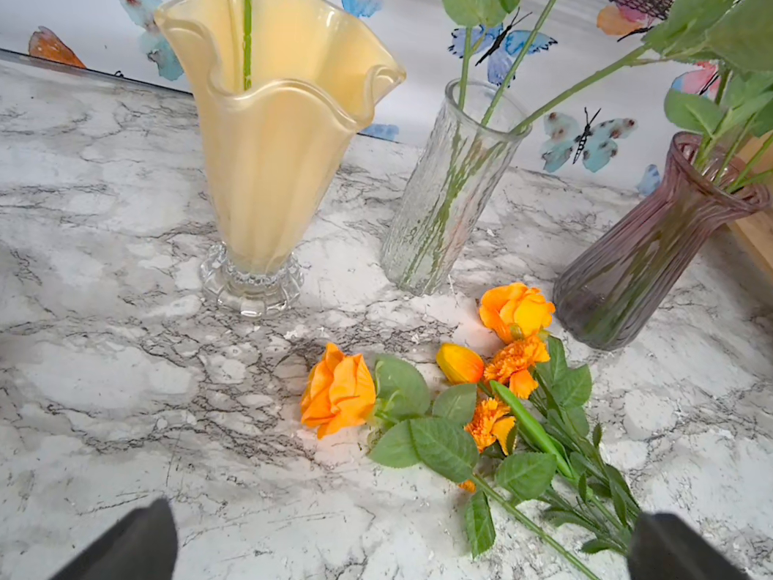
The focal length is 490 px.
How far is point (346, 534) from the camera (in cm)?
34.8
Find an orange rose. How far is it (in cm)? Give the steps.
Pixel: (337, 403)
Opposite edges: (308, 383), (373, 410)
Size in the image = √((373 − 308)² + (410 − 383)²) = 70 px
Physical size ≈ 5.2 cm
Depth = focal length × physical size / size in the image = 490 × 5.2 / 70 = 36.4 cm
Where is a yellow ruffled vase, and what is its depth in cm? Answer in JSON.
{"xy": [279, 131], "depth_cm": 28.7}
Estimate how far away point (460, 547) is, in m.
0.367
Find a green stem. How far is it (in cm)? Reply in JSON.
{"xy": [572, 559], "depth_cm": 38.2}
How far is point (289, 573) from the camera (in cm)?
32.1
